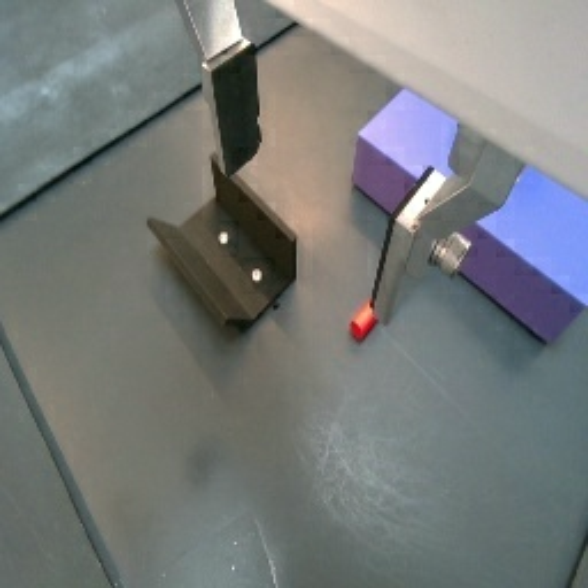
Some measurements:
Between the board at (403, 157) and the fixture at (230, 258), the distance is 7.4 inches.
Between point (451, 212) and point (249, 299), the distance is 10.1 inches.
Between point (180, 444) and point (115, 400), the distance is 2.6 inches.
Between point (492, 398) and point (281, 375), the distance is 7.1 inches.
